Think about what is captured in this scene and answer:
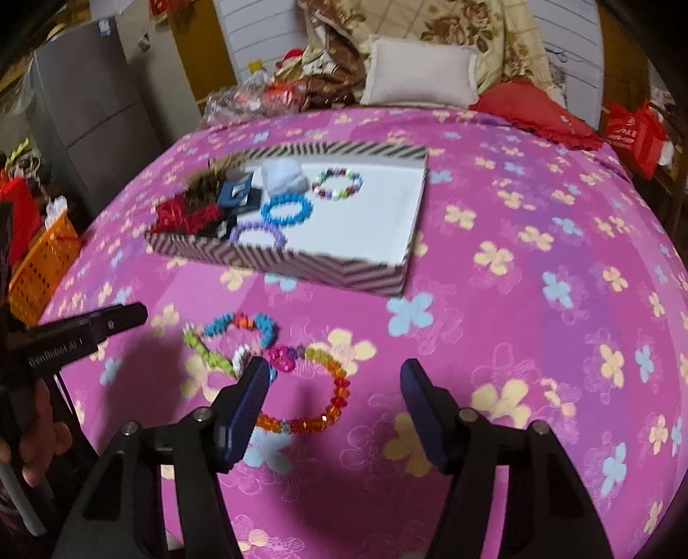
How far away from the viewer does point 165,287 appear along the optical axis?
0.261 meters

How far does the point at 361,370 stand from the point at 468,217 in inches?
7.77

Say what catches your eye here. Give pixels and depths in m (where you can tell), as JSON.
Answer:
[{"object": "grey cabinet", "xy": [90, 112]}, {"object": "red bag", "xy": [637, 138]}, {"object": "purple bracelet", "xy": [258, 232]}, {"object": "mixed-bead bracelet", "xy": [338, 185]}, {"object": "orange basket", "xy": [43, 267]}, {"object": "zigzag-striped tray", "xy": [301, 262], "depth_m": 0.204}]

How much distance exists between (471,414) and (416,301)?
13.0 cm

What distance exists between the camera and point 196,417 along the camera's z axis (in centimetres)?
7.1

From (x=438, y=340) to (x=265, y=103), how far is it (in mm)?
1013

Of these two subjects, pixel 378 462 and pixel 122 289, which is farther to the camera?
pixel 122 289

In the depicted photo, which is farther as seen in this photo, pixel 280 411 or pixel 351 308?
pixel 351 308

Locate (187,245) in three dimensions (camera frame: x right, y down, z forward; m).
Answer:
(-0.156, -0.053, 0.251)

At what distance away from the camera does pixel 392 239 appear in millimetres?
240

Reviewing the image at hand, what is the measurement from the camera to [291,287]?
0.226m

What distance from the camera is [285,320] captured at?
205mm

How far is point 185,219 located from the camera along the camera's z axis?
295mm

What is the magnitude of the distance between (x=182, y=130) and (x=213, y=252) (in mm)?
1733

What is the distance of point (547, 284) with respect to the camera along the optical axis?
0.178 meters

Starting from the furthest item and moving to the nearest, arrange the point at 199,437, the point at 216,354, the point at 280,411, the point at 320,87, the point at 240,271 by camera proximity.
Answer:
the point at 320,87, the point at 240,271, the point at 216,354, the point at 280,411, the point at 199,437

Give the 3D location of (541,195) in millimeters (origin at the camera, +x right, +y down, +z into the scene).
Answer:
(287, -136, 257)

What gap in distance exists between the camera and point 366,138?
16.40 inches
